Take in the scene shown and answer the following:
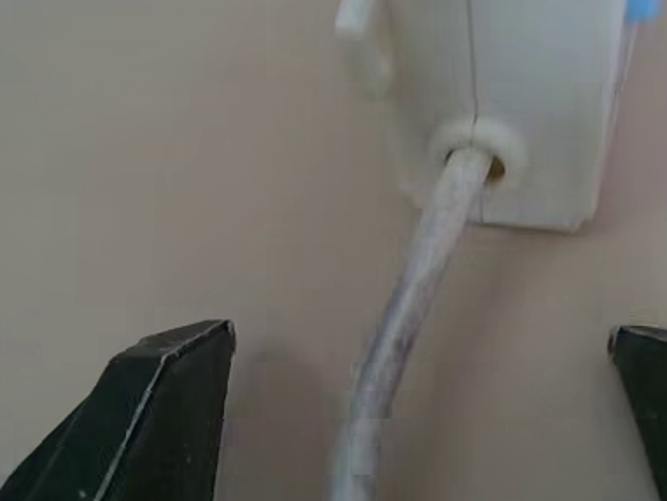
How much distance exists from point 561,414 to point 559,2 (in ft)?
0.189

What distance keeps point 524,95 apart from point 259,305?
5.4cm

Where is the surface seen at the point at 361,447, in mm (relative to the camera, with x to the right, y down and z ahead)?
(3, 23, 80)

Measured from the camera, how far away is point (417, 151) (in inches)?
4.17

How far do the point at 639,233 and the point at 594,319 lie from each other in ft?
0.059

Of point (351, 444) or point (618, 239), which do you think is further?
point (618, 239)

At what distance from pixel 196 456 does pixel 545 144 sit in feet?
0.213

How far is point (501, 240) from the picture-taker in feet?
0.384

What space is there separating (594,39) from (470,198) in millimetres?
26

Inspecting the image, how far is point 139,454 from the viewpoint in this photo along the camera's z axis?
0.064 metres

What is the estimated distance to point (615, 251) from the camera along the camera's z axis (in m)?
0.113

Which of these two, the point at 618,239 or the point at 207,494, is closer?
the point at 207,494

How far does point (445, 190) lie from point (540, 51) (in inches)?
0.88

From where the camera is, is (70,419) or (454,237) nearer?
(70,419)

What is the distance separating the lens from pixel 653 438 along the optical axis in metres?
0.083

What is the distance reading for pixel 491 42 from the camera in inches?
3.66

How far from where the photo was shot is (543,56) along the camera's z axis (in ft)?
0.304

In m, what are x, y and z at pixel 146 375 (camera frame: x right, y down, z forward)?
(-0.019, 0.013, 0.073)

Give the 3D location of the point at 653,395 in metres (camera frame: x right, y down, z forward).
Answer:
(0.040, 0.018, 0.084)

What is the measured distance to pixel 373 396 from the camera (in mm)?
82

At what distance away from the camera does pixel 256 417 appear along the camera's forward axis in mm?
102
